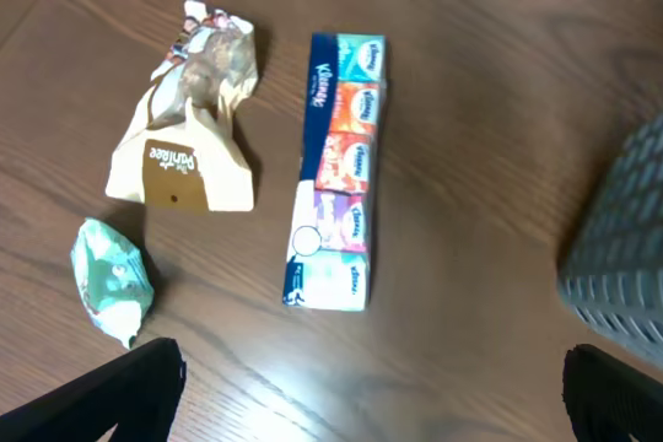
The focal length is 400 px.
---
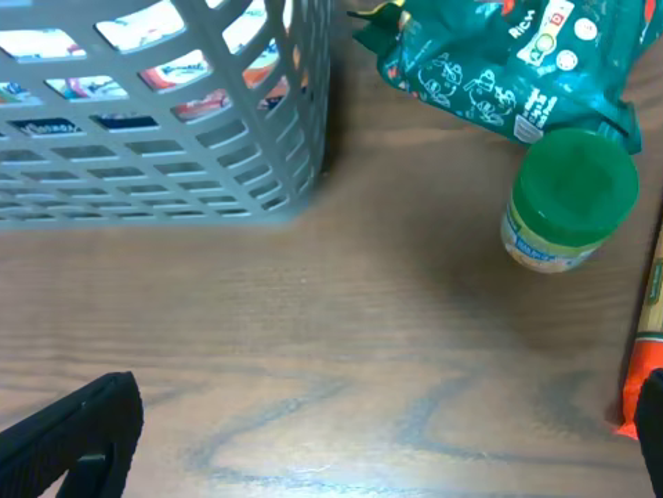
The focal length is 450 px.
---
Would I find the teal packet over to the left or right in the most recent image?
right
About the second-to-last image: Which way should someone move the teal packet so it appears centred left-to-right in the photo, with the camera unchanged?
right
